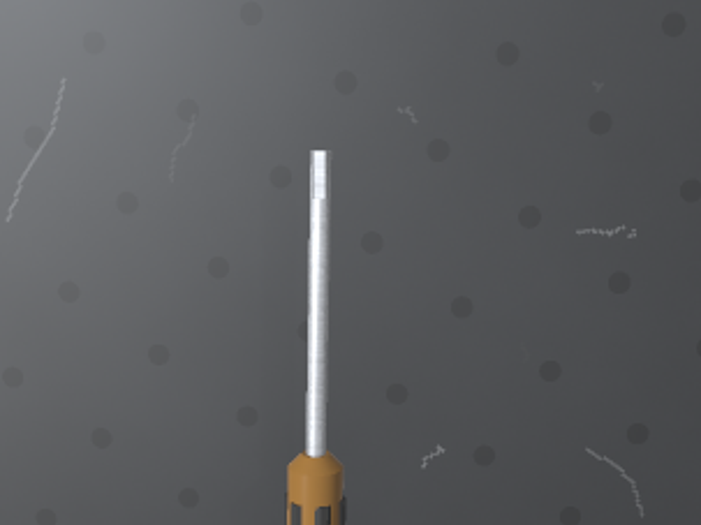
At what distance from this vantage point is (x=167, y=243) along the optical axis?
0.608 ft

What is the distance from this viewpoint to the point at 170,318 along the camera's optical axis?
0.613 feet

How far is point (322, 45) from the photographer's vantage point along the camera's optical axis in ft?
0.586

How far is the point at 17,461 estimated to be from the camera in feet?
0.633

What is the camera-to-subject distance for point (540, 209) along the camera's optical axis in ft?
0.588

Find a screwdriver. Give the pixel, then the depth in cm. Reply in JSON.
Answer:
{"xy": [315, 514], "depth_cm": 17.6}

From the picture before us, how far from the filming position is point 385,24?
0.582 feet

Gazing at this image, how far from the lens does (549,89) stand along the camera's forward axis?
177 mm

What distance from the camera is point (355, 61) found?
179mm

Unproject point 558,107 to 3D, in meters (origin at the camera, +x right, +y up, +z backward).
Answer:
(0.044, 0.033, -0.177)

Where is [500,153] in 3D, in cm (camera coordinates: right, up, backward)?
(3.2, 2.3, -17.9)
